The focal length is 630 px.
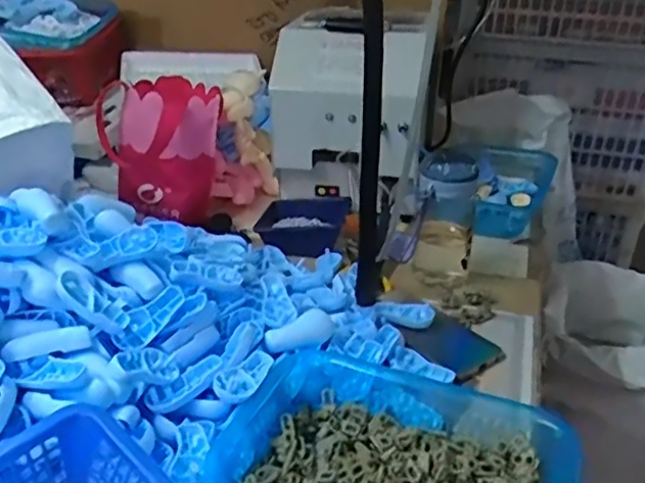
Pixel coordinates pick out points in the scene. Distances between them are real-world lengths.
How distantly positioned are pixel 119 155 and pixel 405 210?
0.425 meters

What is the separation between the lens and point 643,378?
105.5 centimetres

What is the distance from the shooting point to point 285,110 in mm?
938

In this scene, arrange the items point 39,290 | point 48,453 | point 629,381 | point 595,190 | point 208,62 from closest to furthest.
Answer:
point 48,453, point 39,290, point 629,381, point 208,62, point 595,190

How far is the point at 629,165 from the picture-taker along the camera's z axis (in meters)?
1.780

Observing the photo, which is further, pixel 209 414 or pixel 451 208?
pixel 451 208

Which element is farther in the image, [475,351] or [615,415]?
[615,415]

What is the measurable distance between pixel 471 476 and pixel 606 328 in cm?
96.1

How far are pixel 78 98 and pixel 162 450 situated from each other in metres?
0.872

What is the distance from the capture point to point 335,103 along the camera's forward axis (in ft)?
2.924

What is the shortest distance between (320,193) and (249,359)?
0.489 metres

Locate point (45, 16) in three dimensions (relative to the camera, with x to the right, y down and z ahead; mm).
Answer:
(-499, -405, 1136)

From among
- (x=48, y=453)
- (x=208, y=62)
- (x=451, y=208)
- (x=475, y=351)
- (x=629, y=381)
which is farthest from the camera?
(x=208, y=62)

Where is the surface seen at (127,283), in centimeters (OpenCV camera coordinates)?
(-17.9, 3.8, 57.8)

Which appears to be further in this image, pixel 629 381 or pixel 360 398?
pixel 629 381

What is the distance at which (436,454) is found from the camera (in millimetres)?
519

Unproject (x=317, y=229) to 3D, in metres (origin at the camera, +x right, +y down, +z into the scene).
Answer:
(-0.007, -0.017, 0.876)

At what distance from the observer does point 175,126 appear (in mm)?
850

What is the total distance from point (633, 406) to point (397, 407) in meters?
0.726

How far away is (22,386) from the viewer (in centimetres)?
47.6

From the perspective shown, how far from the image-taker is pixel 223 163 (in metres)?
1.026

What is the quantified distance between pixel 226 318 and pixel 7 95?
0.319 metres

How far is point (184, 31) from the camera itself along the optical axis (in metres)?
1.323
